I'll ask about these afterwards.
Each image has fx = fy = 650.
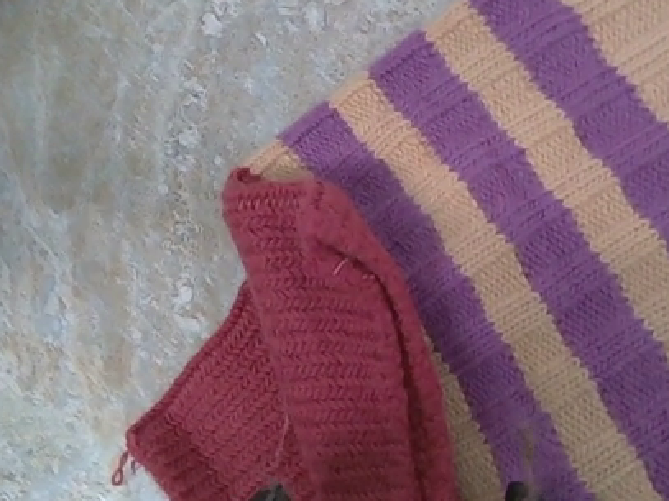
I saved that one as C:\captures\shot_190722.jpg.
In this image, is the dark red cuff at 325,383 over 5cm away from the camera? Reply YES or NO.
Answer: YES.
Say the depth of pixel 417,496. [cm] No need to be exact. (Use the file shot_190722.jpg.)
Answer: About 10cm.
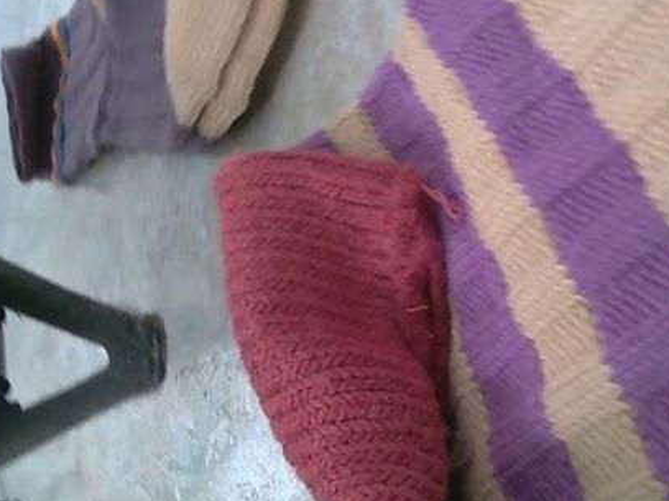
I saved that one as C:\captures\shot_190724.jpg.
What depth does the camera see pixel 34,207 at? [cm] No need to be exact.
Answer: 50cm from the camera.
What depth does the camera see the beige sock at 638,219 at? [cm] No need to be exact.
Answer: 7cm or so.
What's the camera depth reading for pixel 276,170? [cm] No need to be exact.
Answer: About 10cm from the camera.
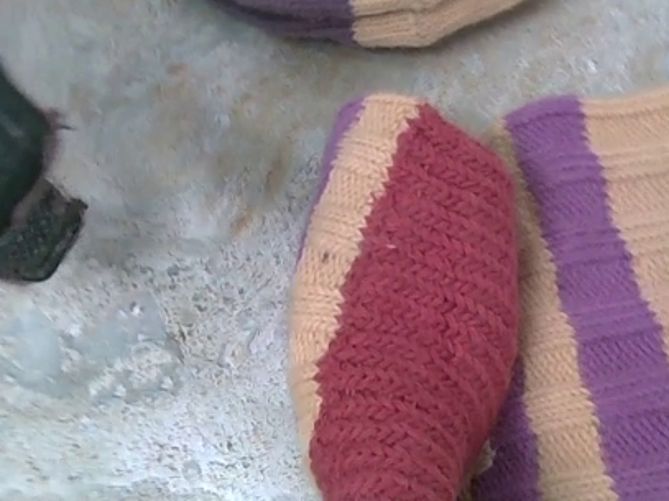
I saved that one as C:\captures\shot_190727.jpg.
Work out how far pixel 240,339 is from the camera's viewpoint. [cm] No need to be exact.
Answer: It's 13cm away.
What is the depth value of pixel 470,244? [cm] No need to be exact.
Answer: Around 9cm.
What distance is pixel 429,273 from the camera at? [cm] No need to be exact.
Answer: It's 9cm away.
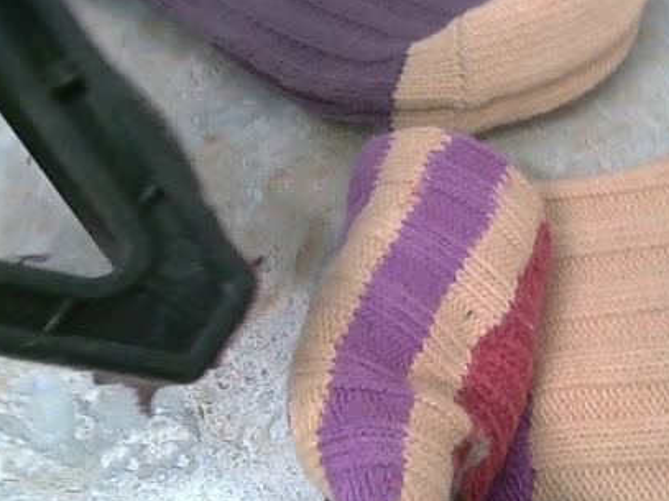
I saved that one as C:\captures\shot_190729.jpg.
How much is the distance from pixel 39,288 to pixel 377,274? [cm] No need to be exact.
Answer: Straight line: 4cm.
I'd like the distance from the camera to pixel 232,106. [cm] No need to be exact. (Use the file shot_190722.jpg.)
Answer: Maybe 14cm.
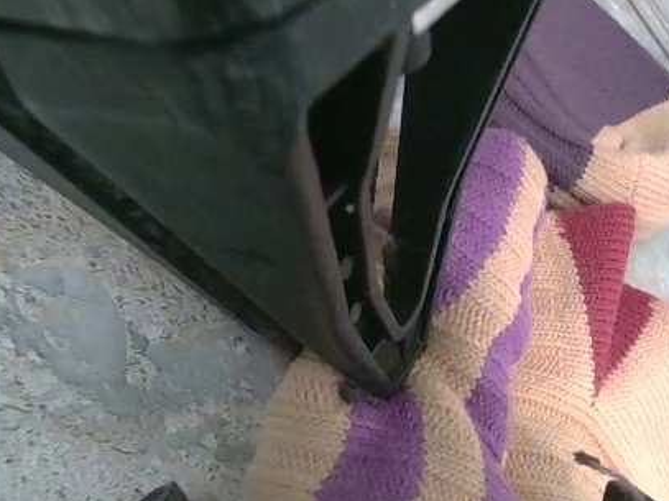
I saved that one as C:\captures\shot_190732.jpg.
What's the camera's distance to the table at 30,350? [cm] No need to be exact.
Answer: Roughly 10cm from the viewpoint.
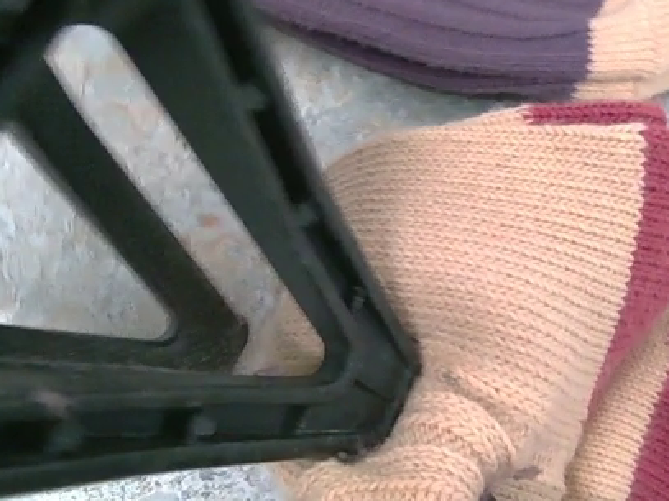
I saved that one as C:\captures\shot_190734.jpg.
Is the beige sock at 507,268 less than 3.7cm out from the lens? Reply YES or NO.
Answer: NO.
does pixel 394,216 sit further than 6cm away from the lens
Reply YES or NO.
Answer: YES.
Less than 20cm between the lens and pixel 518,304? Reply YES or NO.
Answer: YES.
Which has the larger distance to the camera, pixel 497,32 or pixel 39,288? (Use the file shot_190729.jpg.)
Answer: I'd go with pixel 497,32.
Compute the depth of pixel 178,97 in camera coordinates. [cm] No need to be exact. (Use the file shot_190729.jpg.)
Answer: Looks like 19cm.
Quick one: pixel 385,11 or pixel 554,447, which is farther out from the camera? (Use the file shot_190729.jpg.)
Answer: Pixel 385,11 is deeper.
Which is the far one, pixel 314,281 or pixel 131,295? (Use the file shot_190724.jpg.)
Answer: Pixel 131,295 lies farther out.
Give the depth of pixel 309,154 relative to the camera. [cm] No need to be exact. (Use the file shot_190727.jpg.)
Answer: Pixel 309,154 sits about 14cm away.
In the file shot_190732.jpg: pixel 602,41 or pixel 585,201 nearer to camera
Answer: Pixel 585,201, it seems.
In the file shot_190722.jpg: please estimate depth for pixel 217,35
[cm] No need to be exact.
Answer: Looks like 14cm.
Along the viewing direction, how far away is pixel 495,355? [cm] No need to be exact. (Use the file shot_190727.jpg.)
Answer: Around 9cm.
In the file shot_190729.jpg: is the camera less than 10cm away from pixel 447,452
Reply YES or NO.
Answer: YES.
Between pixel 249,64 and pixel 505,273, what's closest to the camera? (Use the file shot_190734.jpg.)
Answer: Pixel 249,64 is in front.
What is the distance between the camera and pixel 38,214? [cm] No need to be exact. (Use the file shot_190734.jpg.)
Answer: Around 16cm.
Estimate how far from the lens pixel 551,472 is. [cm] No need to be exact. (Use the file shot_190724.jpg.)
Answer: About 8cm.
